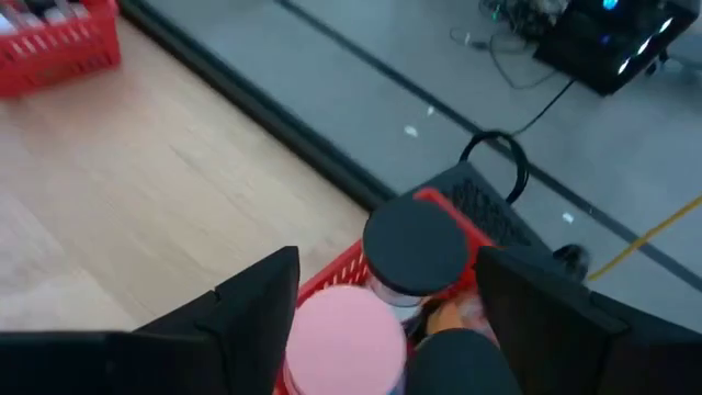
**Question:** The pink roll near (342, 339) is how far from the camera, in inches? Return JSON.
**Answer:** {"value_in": 5.2}

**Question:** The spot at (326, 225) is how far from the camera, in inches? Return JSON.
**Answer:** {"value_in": 10.5}

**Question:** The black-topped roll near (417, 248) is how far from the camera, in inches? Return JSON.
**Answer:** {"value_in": 6.1}

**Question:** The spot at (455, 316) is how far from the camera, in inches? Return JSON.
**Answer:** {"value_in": 7.7}

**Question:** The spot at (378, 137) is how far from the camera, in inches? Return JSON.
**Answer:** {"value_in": 48.4}

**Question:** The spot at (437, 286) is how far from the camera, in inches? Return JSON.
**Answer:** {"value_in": 5.7}

